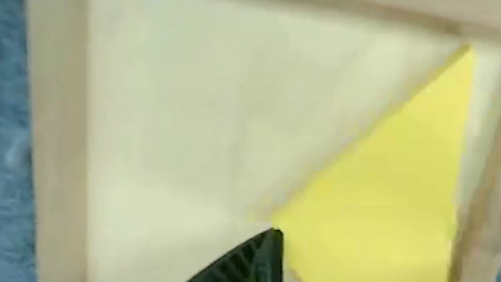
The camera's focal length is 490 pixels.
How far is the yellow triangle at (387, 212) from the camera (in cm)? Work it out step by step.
Real size ≈ 4.1 cm
Edges: (293, 199), (455, 222)
Size in the image = sqrt((455 - 293)^2 + (222 - 199)^2) = 164 px
Depth = focal length * real size / size in the image = 490 * 4.1 / 164 = 12.2 cm
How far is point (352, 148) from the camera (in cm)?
11.9
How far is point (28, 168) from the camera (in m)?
0.131
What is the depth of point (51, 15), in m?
0.108
